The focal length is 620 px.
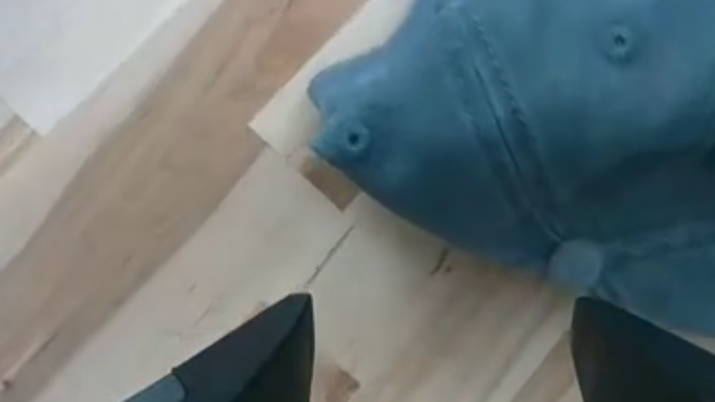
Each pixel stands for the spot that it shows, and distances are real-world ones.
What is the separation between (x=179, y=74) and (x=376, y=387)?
13.3 centimetres

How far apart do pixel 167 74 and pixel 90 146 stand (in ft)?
0.120

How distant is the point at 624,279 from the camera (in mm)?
201

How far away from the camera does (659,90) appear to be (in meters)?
0.165

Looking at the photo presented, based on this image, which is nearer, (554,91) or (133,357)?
(554,91)

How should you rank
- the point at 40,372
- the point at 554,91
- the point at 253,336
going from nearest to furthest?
the point at 253,336, the point at 554,91, the point at 40,372

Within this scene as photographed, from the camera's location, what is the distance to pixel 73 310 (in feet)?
0.694

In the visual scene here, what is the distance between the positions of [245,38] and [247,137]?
3.7 cm

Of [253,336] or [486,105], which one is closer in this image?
[253,336]

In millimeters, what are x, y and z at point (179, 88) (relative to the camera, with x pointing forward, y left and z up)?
(225, 63, 40)

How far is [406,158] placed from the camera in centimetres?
18.8

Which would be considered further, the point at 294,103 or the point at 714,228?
the point at 294,103

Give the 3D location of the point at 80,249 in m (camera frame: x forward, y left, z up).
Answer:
(0.214, 0.094, -0.017)

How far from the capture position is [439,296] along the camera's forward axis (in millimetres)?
229

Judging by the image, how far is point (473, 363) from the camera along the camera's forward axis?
8.95 inches

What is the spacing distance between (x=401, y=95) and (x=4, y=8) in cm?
14.3

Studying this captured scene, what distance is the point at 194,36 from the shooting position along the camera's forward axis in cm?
22.8

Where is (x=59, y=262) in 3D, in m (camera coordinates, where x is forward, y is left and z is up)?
(0.213, 0.100, -0.021)

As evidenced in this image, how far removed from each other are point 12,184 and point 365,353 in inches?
5.27

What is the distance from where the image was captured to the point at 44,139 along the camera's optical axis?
8.55 inches

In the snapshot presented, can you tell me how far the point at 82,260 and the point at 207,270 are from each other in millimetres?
41

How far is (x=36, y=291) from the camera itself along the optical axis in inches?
8.30

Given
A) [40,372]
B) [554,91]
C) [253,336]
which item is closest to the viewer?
[253,336]
